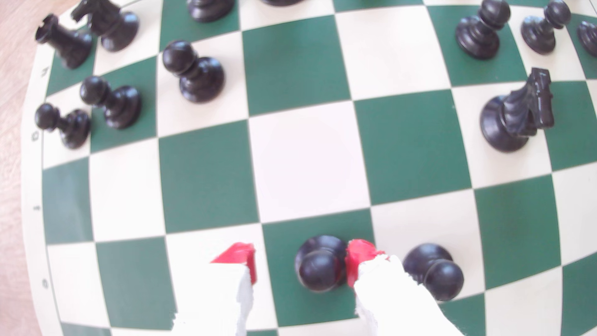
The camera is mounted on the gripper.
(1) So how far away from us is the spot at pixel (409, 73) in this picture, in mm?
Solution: 131 millimeters
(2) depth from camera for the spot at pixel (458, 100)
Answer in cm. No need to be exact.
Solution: 13 centimeters
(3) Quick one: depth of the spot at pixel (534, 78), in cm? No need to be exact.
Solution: 9 centimeters
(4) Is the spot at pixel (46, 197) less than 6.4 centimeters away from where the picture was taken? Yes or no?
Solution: no
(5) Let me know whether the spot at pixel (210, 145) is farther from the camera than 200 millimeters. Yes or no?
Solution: no
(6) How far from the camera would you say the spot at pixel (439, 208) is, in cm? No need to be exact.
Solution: 12 centimeters
